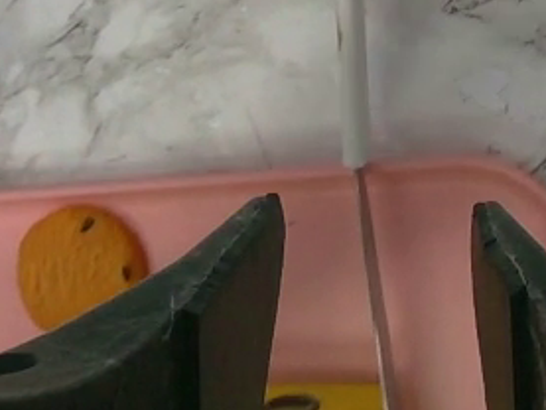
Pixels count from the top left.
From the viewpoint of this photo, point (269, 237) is 0.138 m away.
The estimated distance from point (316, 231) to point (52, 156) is 0.086 m.
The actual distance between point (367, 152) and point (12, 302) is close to 0.125 m.
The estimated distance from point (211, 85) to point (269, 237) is 0.105 m.
